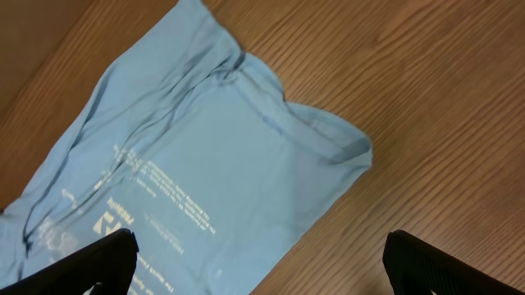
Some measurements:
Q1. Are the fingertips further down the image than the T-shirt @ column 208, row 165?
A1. Yes.

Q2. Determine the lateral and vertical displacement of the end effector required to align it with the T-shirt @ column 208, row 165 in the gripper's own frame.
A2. 81 millimetres to the left and 126 millimetres down.

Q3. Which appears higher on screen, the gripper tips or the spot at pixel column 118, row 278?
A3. The gripper tips.

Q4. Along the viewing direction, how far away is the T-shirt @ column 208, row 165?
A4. 411 millimetres.

